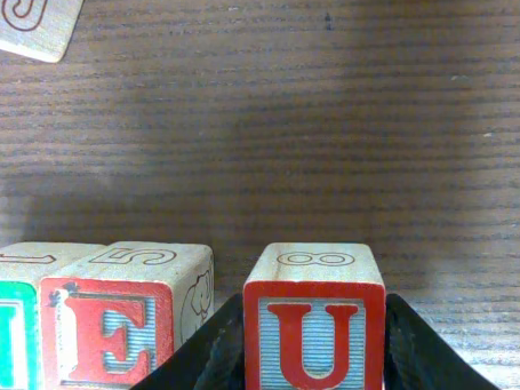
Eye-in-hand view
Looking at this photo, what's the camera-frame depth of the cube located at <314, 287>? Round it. 0.08 m.
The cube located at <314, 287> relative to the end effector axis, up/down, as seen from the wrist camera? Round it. 0.02 m up.
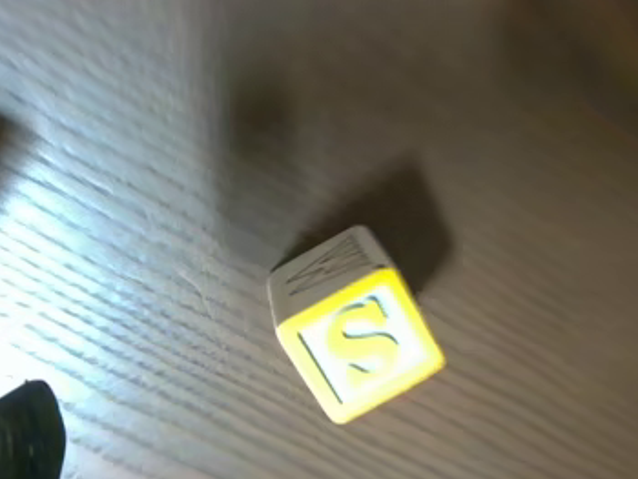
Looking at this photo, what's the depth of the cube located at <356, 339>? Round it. 0.13 m.
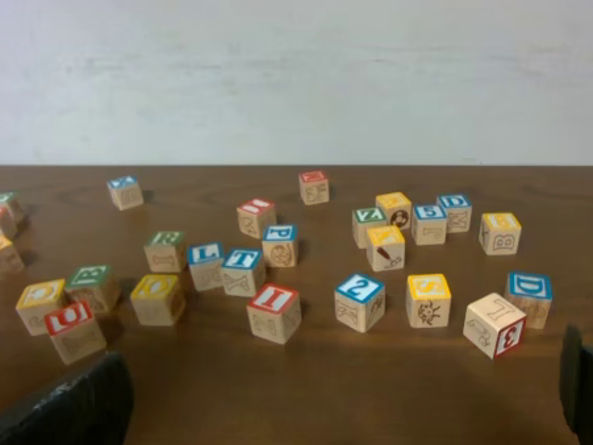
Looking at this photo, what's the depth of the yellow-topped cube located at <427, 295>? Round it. 0.32 m.
